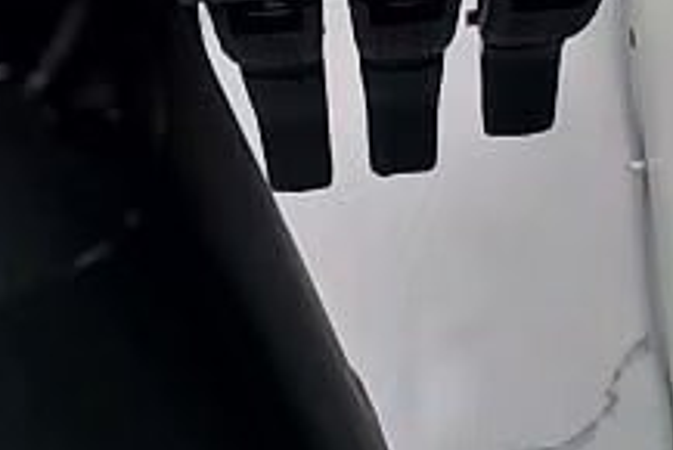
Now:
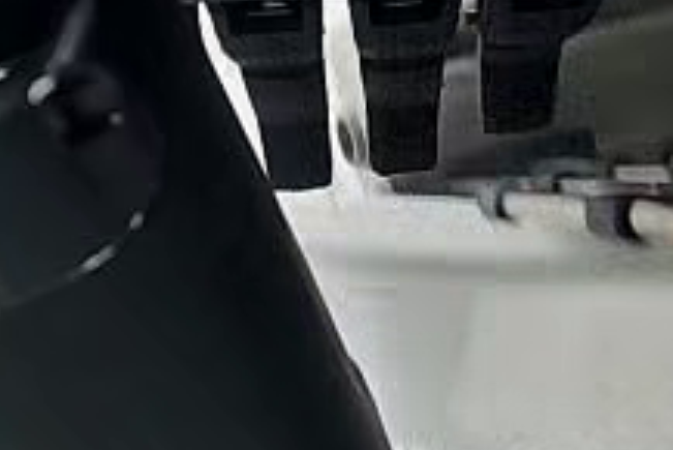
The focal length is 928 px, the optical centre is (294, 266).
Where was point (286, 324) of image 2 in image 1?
on the gripper
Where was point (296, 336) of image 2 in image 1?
on the gripper
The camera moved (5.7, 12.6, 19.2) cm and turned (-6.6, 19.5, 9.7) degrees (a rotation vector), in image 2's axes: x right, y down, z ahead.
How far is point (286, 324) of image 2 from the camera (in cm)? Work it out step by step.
Match in image 1: it moves with the camera, so can't triangulate
Depth by eye ≈ 6.6 cm
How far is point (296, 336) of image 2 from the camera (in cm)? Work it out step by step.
Match in image 1: it moves with the camera, so can't triangulate
Depth by eye ≈ 6.7 cm
